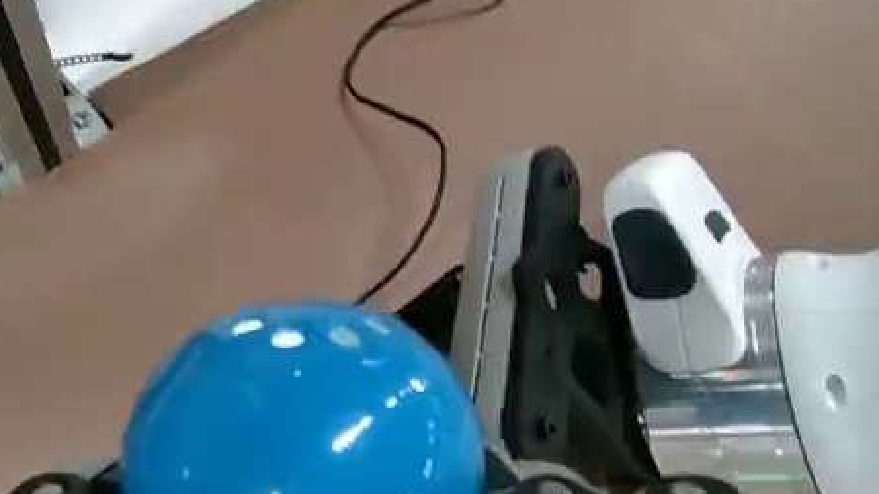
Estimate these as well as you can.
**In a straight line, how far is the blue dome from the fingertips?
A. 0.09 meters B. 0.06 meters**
B

